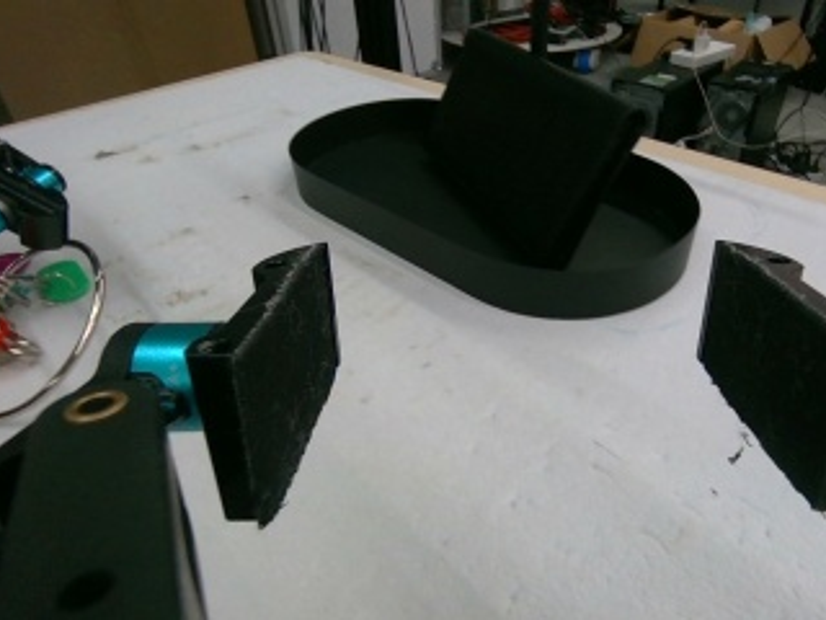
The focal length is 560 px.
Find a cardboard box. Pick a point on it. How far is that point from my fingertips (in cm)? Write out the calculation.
Where the fingertips would meet: at (519, 341), depth ≈ 11.2 cm
Cardboard box: at (780, 45), depth ≈ 217.9 cm
Forward = object depth - fingertip depth = 217.9 - 11.2 = 206.7 cm
Right of the fingertips ≈ 118.9 cm
Down from the fingertips ≈ -103.8 cm
Total distance = sqrt(forward^2 + right^2 + down^2) = sqrt(206.7^2 + 118.9^2 + (-103.8)^2) = 260.1 cm
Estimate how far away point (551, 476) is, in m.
0.21
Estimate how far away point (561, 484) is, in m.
0.21
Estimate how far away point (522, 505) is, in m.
0.20
